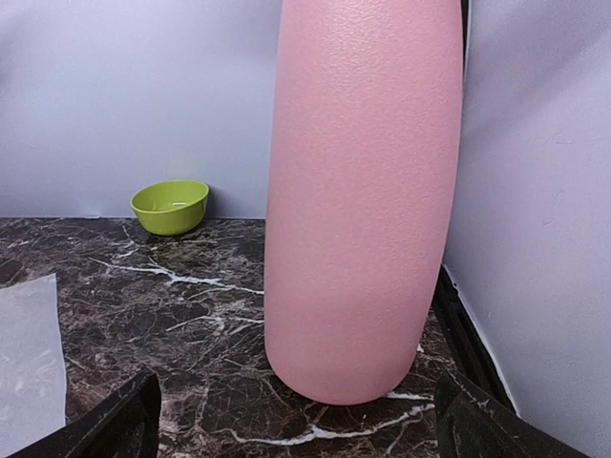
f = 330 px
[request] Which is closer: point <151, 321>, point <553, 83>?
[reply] Point <553, 83>
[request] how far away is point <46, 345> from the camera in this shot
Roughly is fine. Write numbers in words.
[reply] Twenty-four centimetres
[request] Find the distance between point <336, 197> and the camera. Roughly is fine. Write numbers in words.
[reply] Fifteen centimetres
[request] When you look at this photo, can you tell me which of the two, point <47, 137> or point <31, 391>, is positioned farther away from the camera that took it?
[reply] Point <47, 137>
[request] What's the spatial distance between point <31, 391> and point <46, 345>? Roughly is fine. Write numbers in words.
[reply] Six centimetres
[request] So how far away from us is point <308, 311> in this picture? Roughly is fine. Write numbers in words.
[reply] Eighteen centimetres
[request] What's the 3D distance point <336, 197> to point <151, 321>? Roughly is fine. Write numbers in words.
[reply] Twenty-four centimetres
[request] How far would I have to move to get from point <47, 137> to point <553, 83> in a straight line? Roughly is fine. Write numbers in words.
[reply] Seventy centimetres
